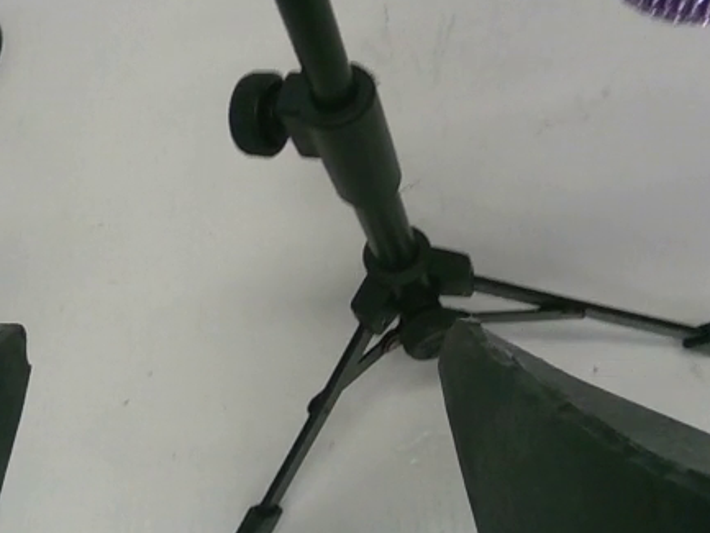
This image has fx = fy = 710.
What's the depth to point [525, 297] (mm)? 263 mm
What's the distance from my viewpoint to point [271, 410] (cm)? 29.8 cm
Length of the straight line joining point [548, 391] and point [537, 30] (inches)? 11.1 in
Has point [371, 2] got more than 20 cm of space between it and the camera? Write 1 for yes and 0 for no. 1
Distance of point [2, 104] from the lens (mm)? 419 mm
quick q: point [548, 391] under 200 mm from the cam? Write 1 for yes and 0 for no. 1
